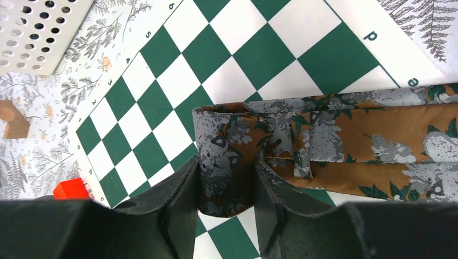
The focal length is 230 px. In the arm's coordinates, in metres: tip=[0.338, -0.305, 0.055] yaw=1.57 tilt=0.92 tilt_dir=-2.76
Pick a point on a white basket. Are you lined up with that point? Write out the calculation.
White basket: pixel (40, 22)
Spot straight below the gripper: (250, 153)
Gap right in the image ≈ -0.234 m
Gap up in the image ≈ 0.133 m
Image right, in the arm's axes = (cos(yaw), sin(yaw)) = (cos(1.57), sin(1.57)) = (0.001, 1.000)
Image up, in the arm's axes = (-sin(yaw), cos(yaw)) = (-1.000, 0.001)
Move = gap right · image right + gap up · image up = -0.234 · (0.001, 1.000) + 0.133 · (-1.000, 0.001) = (-0.133, -0.234) m
Target = tip + move = (0.338, -0.305) + (-0.133, -0.234) = (0.205, -0.539) m
Distance to move = √((-0.133)² + (-0.234)²) = 0.269 m
Lined up (within 0.02 m)? 0.269 ≥ 0.02, so no
